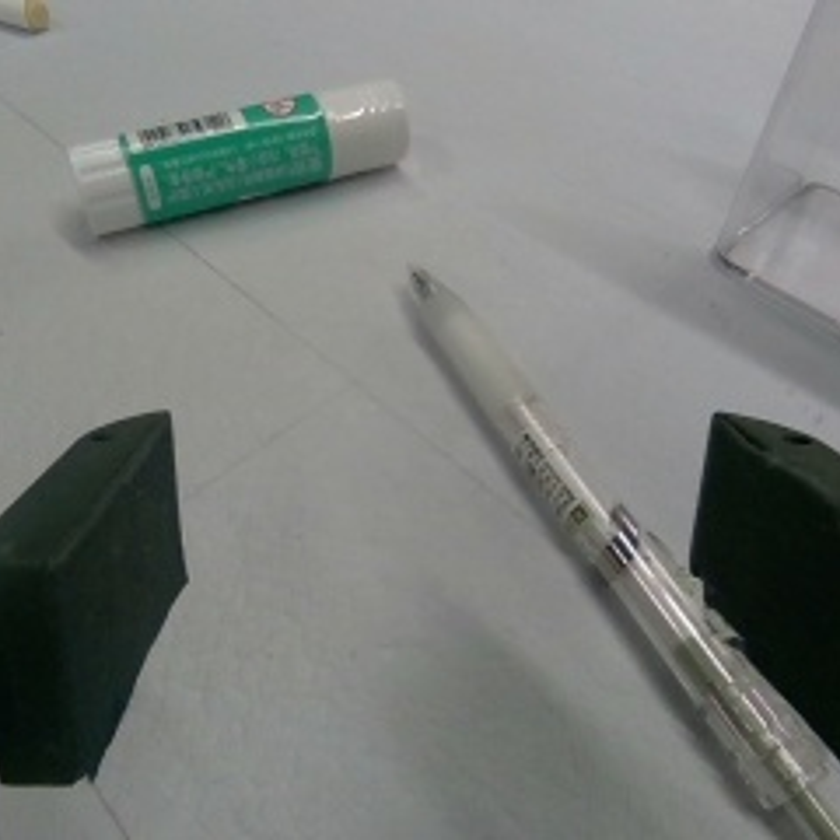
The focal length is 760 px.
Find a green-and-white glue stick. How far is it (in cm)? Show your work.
Location: (232, 155)
Endpoints: (79, 194), (409, 112)
Apparent span = sqrt((409 - 79)^2 + (194 - 112)^2) = 340 px
True span ≈ 9.8 cm
Distance from the camera = focal length * true span / apparent span = 760 * 9.8 / 340 = 21.9 cm
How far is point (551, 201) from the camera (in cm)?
23.0
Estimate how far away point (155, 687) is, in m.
0.138
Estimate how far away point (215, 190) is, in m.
0.214
